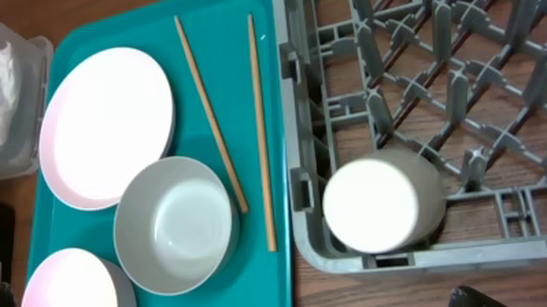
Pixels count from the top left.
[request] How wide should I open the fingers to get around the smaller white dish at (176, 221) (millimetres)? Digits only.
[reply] 116
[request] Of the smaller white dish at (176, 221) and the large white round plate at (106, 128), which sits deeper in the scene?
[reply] large white round plate
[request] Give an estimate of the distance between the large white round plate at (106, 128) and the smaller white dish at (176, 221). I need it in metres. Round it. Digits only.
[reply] 0.15
